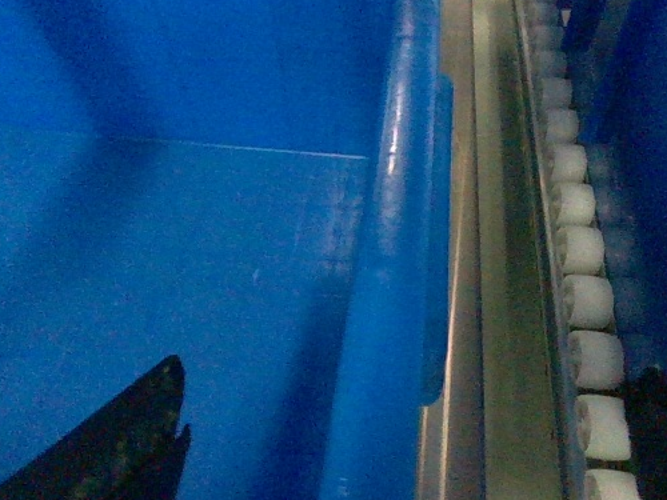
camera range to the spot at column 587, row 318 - 11.8 inches
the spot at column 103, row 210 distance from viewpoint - 13.0 inches
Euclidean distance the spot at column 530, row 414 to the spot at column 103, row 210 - 10.8 inches
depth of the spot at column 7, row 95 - 13.6 inches
